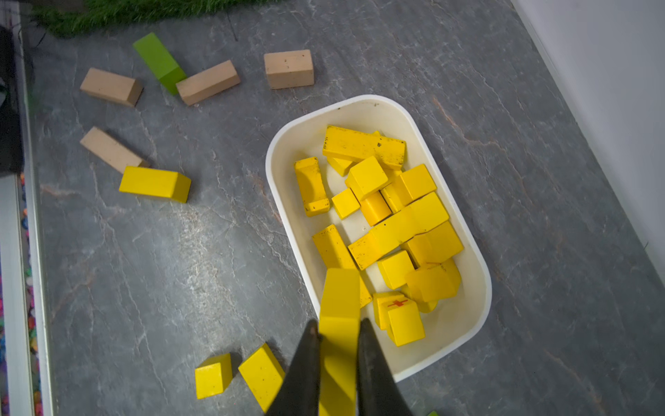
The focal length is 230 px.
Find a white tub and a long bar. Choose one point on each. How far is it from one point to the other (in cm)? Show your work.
White tub: at (360, 100), depth ~ 24.9 cm
Long bar: at (154, 184), depth ~ 25.8 cm
Offset across the image ~ 24.1 cm
Depth offset = 25.8 - 24.9 = 0.9 cm
Total distance = sqrt(offset across the image**2 + depth offset**2) = sqrt(24.1**2 + 0.9**2) = 24.1 cm
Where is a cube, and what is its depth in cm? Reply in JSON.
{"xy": [213, 375], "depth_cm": 22.6}
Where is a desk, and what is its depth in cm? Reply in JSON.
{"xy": [179, 270], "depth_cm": 26.7}
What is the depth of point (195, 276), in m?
0.27
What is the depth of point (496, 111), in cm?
32.9
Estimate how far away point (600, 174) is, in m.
0.32
